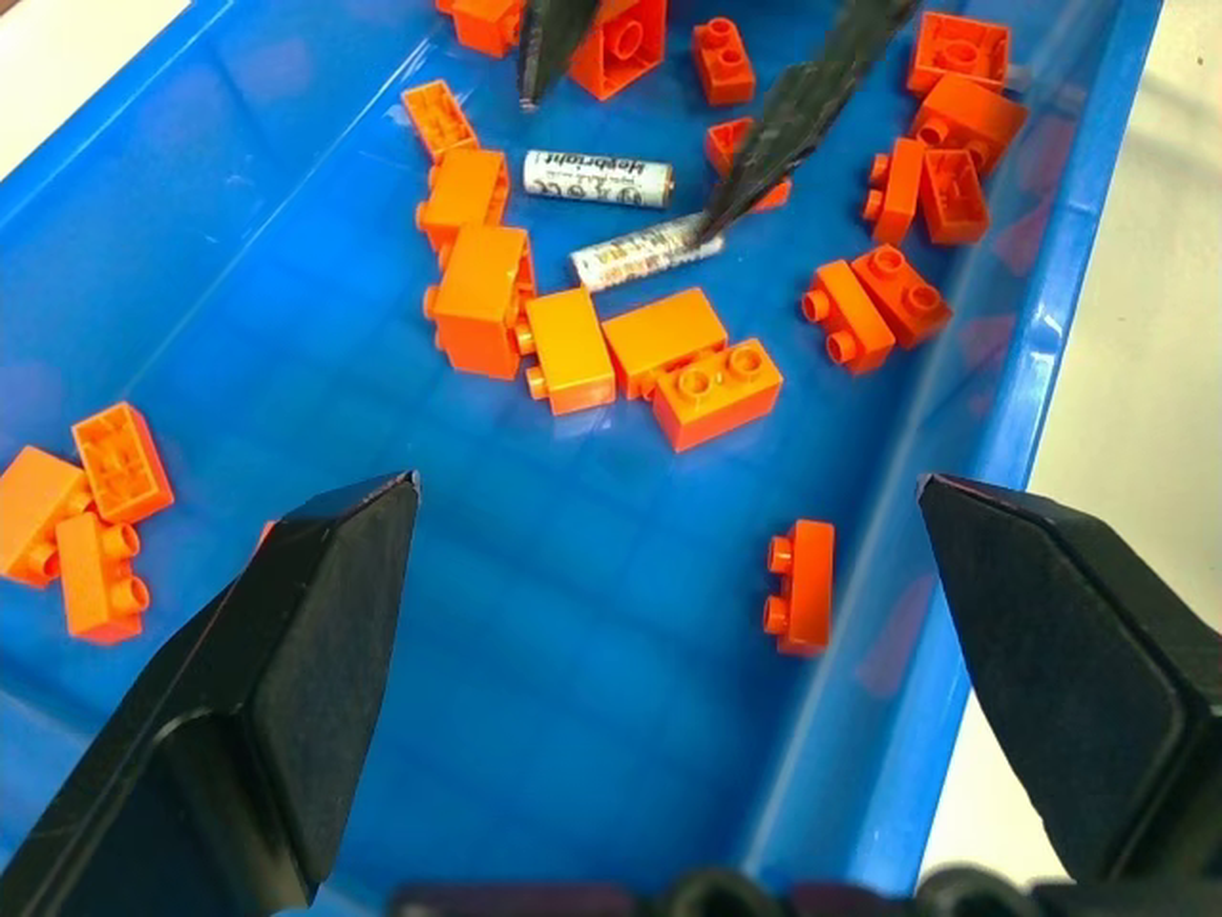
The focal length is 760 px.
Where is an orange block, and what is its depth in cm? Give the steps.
Pixel: (718, 392)
Edge pixels: (659, 419), (776, 367)
Span in pixels = √((776 - 659)² + (419 - 367)²) = 128 px
True span ≈ 3.3 cm
Distance = focal length · true span / span in pixels = 760 · 3.3 / 128 = 19.6 cm
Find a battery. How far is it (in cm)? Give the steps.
Pixel: (604, 180)
Edge pixels: (525, 170), (673, 186)
Span in pixels = √((673 - 525)² + (186 - 170)²) = 149 px
True span ≈ 4.6 cm
Distance = focal length · true span / span in pixels = 760 · 4.6 / 149 = 23.5 cm
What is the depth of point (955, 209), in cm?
23.0
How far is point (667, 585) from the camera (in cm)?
18.9
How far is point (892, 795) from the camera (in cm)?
11.5
